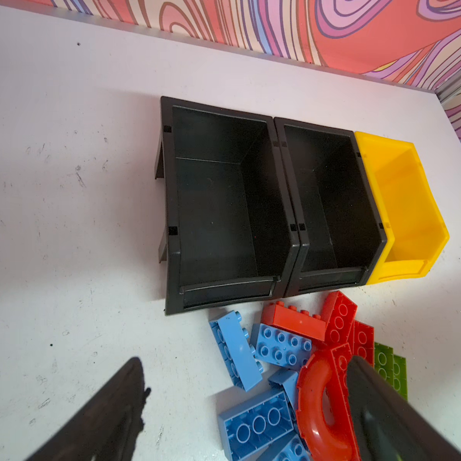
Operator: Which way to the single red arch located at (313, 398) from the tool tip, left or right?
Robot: right
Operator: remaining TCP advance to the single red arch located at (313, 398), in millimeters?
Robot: 84 millimeters
